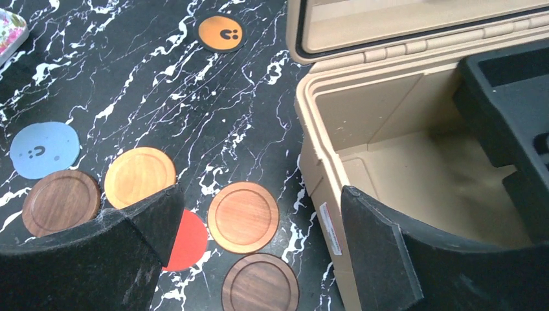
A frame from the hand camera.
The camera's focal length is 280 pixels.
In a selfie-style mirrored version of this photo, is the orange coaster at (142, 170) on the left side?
no
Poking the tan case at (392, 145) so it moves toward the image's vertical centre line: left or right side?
right
